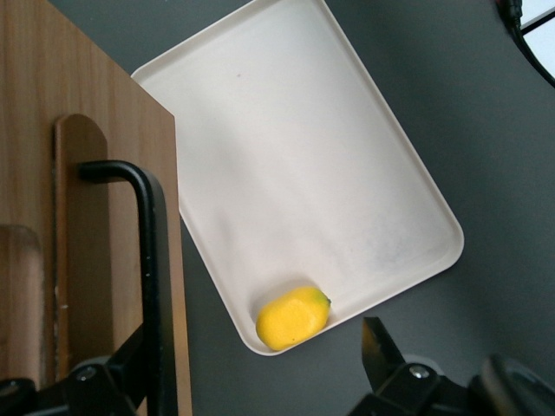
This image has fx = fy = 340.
The Euclidean distance from the black handle @ (153, 286) to the yellow lemon @ (292, 319) measures 23.3cm.
From the lens, the point at (308, 251) is about 38.2cm away.
Given the black handle @ (153, 286) and the yellow lemon @ (292, 319), the farther one from the lens is the yellow lemon.
The additional distance from the camera to the point at (226, 334), beyond the point at (5, 97), is 26.6cm.
The point at (298, 168) lies at roughly 39.0cm from the camera.
Of the point at (120, 183) and the point at (94, 38), the one with the larger depth is the point at (94, 38).
Measured from the camera, the point at (356, 128) is 38.5cm away.
A straight line from the point at (5, 97) to the point at (298, 168) would be 29.5cm long.
